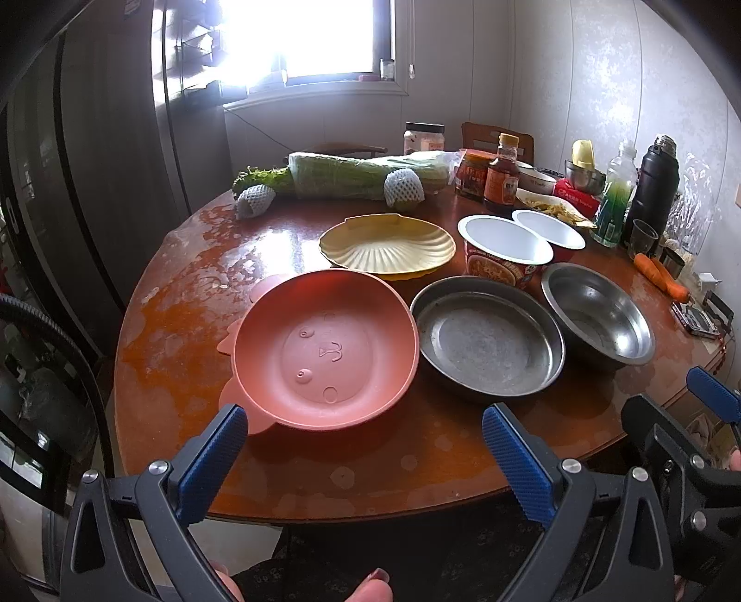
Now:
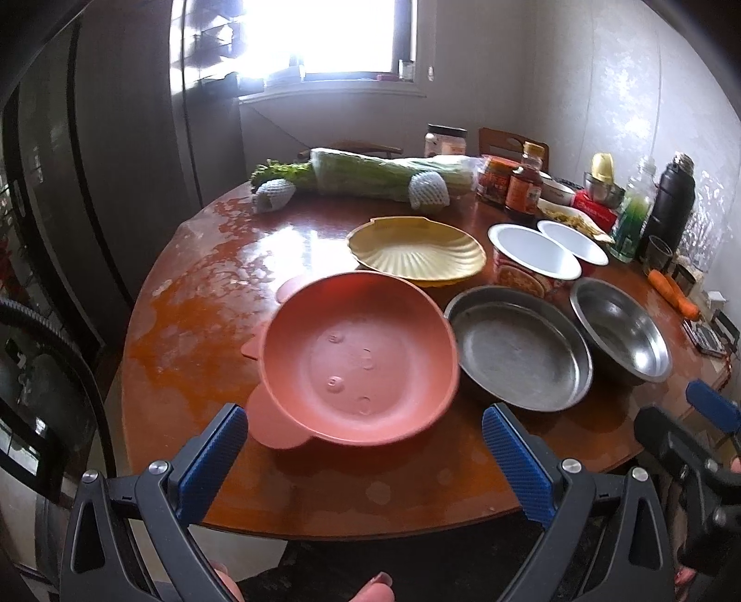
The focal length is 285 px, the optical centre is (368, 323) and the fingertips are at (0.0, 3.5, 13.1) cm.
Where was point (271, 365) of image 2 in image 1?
[243, 360]
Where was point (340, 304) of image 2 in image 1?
[310, 302]
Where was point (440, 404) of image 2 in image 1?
[399, 390]
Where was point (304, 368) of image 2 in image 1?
[275, 362]
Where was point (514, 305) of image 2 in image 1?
[485, 294]
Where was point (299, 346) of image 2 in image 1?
[271, 342]
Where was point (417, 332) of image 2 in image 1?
[382, 324]
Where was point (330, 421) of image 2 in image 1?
[298, 410]
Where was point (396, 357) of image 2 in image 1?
[362, 348]
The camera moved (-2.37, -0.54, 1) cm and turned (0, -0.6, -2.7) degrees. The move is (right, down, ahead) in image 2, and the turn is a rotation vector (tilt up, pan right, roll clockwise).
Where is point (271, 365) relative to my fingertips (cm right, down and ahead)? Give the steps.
Match in image 1: (243, 360)
Lens distortion: too large to triangulate
Estimated depth ~ 17.8 cm
Right of the camera ~ -6.3 cm
Down from the camera ~ 2.7 cm
Offset = (right, down, depth) - fingertips = (-6.3, 2.7, 17.8) - (0.0, 3.5, 13.1) = (-6.3, -0.8, 4.7) cm
Between the fingers? no
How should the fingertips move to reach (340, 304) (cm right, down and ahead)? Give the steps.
Match in image 1: (310, 302)
Lens distortion: small
Corrected for the turn = (310, 302) rotated by (0, 0.6, 2.7) degrees = (314, 299)
Disparity in x = 314 - 340 = -26 px
Pixels from centre = 314 - 368 = -54 px
Depth = (focal length * move right - pixels from centre * move ahead) / disparity = (285 * (-2.37) - (-54) * 1) / (-26) = (-675.45 - (-54)) / (-26) = -621.45 / (-26) = 23.9 cm
Right of the camera = (x - centre x) * depth / focal length = (340 - 368) * 23.9 / 285 = -2.3 cm
Down from the camera = (y - centre y) * depth / focal length = (304 - 323) * 23.9 / 285 = -1.6 cm
Offset = (right, down, depth) - fingertips = (-2.3, -1.6, 23.9) - (0.0, 3.5, 13.1) = (-2.3, -5.1, 10.8) cm
Between the fingers? no
